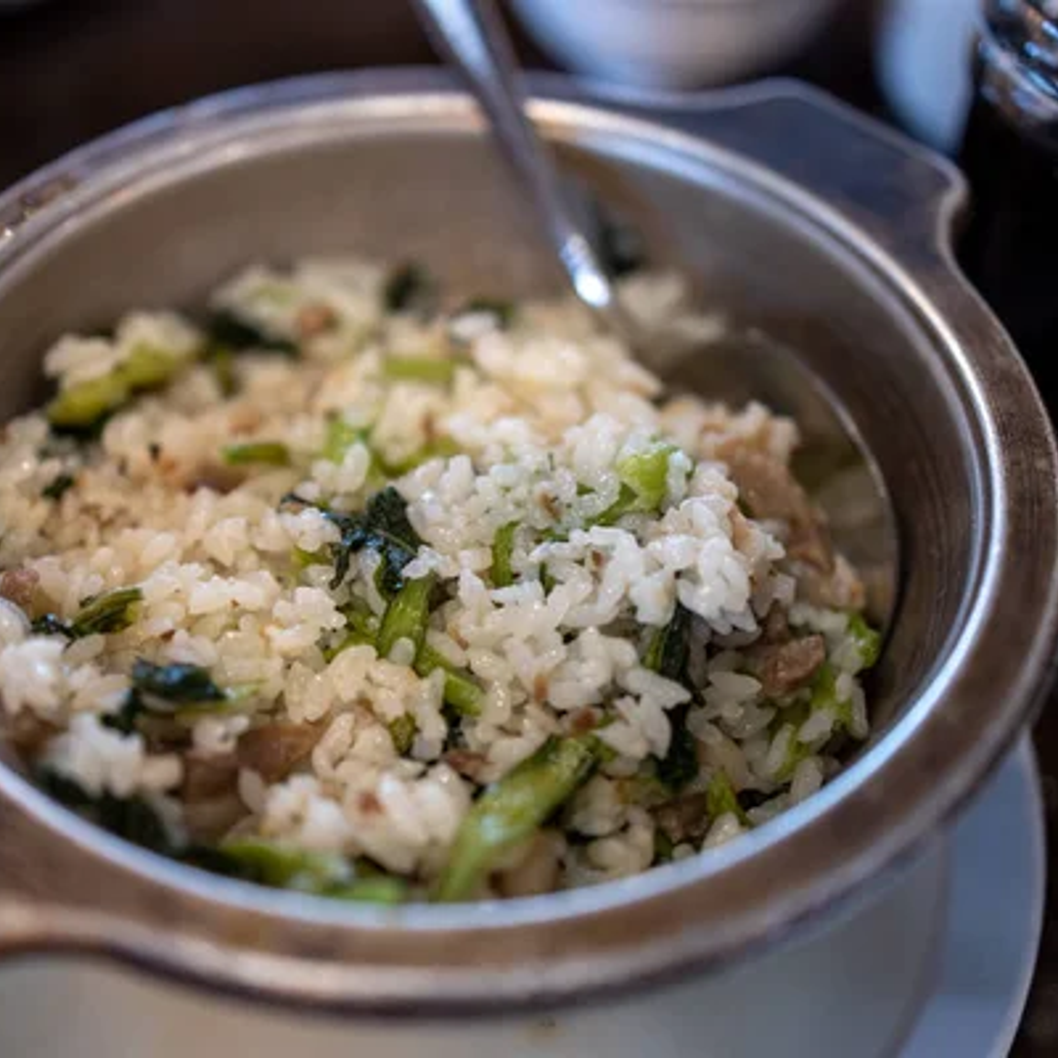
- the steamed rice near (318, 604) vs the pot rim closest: The pot rim
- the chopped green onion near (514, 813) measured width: 0.009 meters
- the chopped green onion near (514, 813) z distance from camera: 0.298 meters
